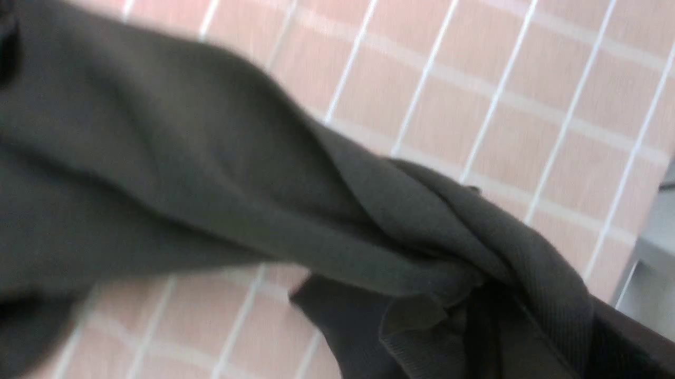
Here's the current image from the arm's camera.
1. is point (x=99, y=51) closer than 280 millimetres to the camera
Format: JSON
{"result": true}
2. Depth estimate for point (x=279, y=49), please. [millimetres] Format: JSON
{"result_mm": 238}
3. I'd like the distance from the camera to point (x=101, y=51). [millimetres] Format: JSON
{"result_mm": 198}
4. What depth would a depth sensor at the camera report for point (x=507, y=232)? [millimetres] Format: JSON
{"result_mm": 100}
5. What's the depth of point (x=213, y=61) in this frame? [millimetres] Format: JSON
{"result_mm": 199}
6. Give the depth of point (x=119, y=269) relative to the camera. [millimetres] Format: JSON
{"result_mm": 220}
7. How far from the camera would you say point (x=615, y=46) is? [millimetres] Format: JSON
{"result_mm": 246}
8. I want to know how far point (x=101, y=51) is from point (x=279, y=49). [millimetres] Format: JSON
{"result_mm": 80}
